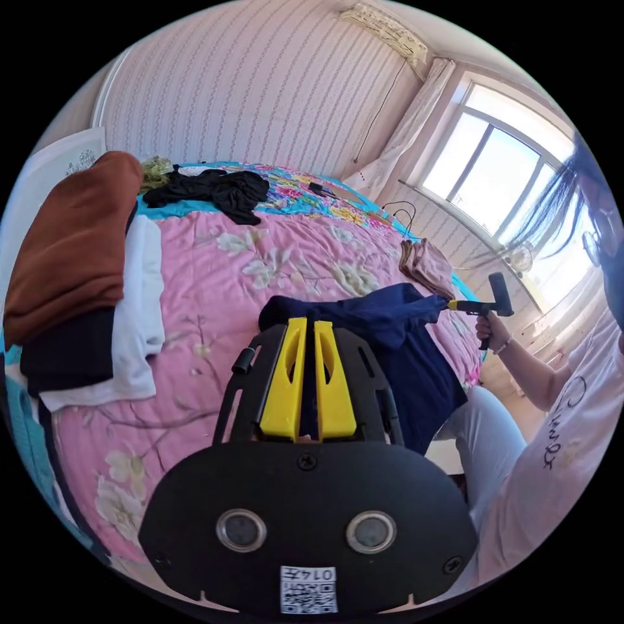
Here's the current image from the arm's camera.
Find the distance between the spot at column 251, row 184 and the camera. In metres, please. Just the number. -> 0.75
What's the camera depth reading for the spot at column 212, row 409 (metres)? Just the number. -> 0.23
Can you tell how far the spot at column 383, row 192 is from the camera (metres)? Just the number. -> 1.90
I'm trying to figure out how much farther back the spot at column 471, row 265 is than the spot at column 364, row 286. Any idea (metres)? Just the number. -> 0.80
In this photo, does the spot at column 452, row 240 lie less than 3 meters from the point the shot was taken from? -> yes
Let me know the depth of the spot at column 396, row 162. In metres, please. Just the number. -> 1.58
